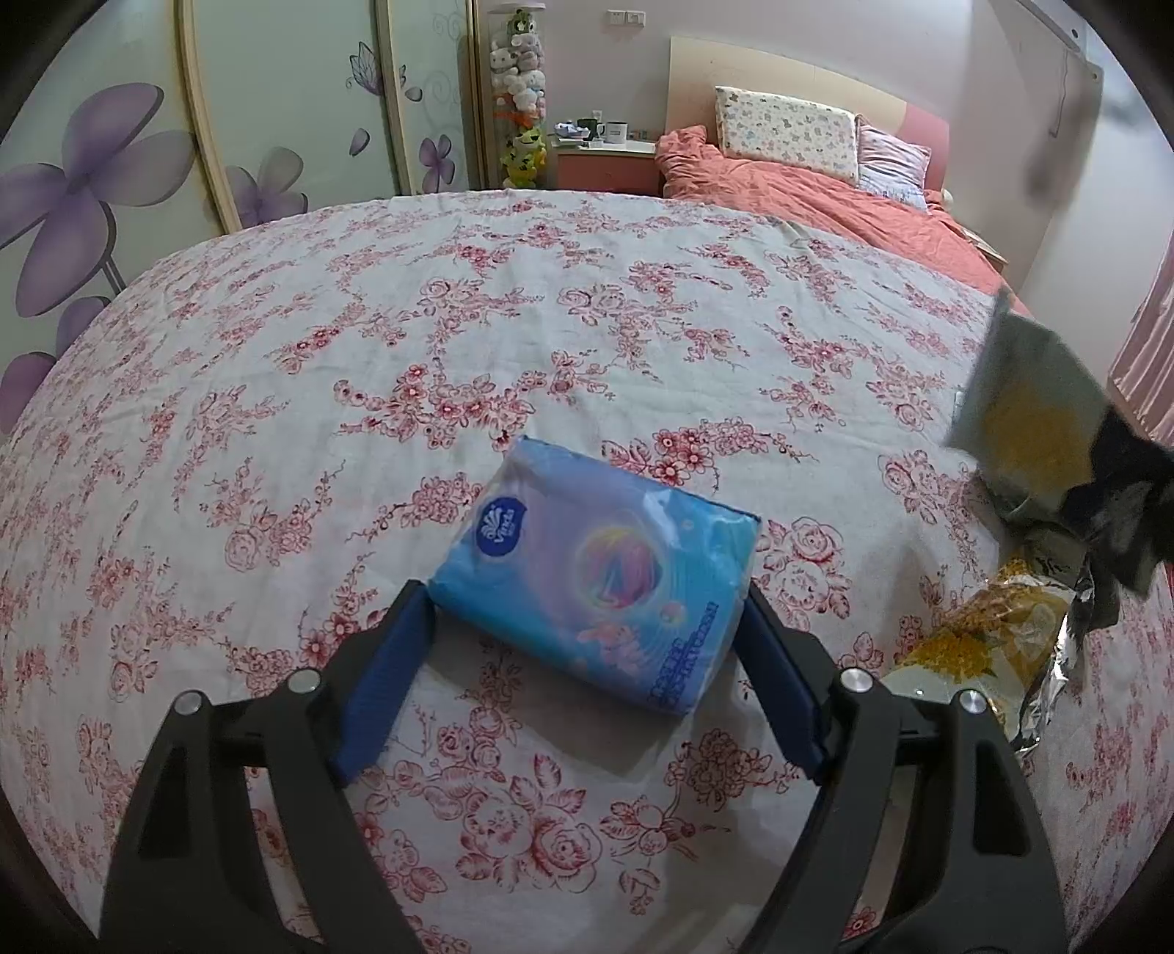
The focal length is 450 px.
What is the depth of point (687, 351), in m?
0.186
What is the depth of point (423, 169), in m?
1.259
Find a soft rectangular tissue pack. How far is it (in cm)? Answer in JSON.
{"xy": [617, 577], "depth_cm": 9.7}
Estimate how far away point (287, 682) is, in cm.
6.6
